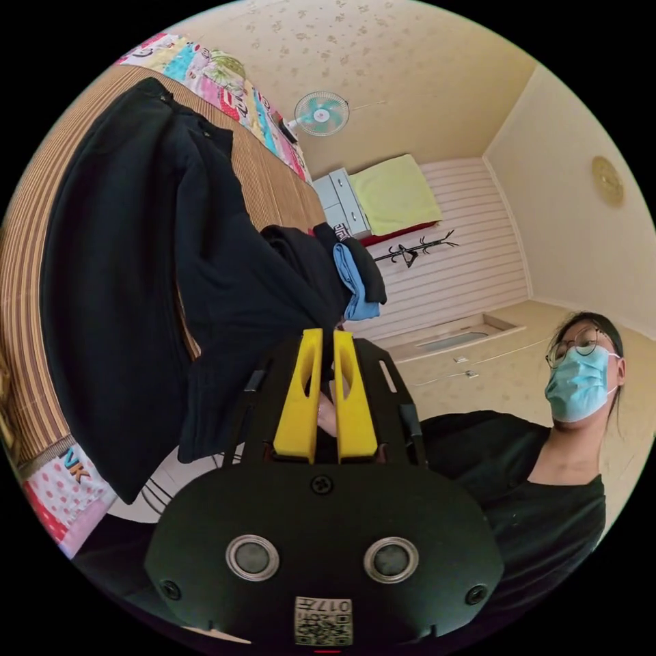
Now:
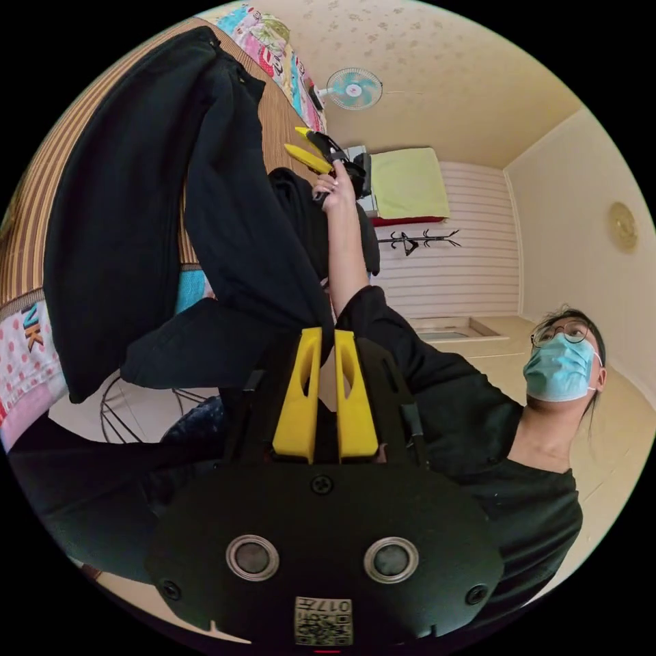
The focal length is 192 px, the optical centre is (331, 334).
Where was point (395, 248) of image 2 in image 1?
[395, 262]
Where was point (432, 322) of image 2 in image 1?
[447, 327]
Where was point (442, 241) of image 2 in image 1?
[440, 245]
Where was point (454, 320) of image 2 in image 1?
[467, 319]
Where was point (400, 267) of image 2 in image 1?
[405, 279]
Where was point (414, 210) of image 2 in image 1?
[406, 220]
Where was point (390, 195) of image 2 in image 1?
[380, 211]
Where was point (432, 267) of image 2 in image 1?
[435, 272]
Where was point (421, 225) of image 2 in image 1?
[416, 233]
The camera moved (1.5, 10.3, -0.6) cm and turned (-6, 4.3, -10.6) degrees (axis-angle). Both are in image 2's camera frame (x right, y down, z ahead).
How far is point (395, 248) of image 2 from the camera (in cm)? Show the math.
Match in image 1: (395, 262)
Lens distortion: too large to triangulate
Depth by eye ≈ 250.5 cm
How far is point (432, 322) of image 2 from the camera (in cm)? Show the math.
Match in image 1: (447, 327)
Lens distortion: too large to triangulate
Depth by eye ≈ 277.6 cm
